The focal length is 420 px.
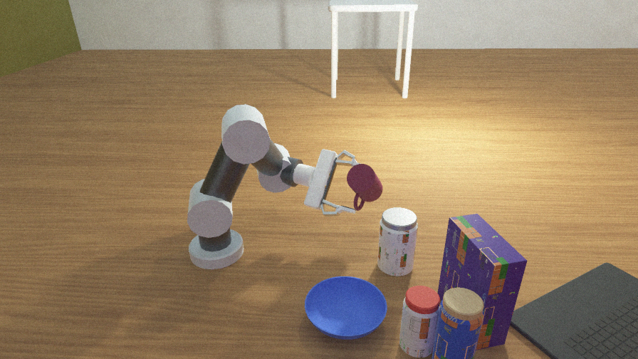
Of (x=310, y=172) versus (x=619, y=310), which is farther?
(x=310, y=172)

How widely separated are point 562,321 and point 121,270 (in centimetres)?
97.7

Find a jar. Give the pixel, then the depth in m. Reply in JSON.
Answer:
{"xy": [397, 241], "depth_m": 0.923}

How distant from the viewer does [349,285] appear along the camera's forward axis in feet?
2.98

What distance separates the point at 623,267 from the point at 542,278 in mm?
211

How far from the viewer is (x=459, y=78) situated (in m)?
2.57

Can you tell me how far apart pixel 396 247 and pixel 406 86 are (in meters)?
1.45

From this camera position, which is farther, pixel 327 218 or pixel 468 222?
pixel 327 218

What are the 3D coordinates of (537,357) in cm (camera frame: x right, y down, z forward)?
(40.4, 32.8, 77.2)

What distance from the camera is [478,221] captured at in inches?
31.89

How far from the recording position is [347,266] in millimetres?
1007

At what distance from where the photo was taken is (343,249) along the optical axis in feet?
3.50

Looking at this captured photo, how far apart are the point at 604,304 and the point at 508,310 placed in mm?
277

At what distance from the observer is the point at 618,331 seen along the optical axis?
2.649 ft

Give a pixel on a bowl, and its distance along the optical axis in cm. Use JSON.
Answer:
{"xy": [345, 307], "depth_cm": 88.4}

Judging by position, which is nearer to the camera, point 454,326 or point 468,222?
point 454,326

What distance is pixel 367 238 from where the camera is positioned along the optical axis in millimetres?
1106

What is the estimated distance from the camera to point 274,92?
2358mm

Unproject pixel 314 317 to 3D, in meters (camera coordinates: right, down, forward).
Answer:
(-0.009, 0.277, 0.842)

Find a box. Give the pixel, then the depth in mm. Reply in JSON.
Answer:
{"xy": [483, 273], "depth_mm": 730}
